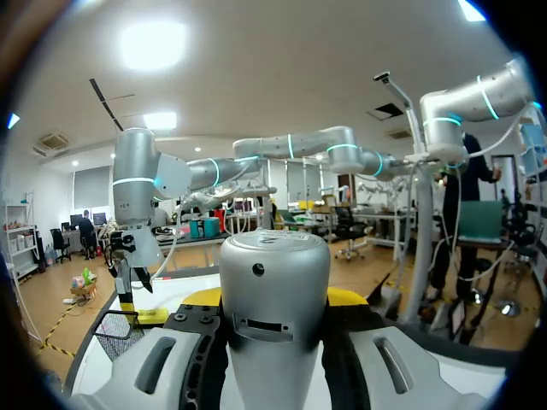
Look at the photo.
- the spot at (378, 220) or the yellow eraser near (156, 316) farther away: spot at (378, 220)
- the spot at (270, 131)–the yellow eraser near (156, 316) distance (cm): 398
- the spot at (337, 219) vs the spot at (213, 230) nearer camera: spot at (213, 230)
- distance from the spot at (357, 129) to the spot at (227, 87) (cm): 284
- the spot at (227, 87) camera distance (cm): 200
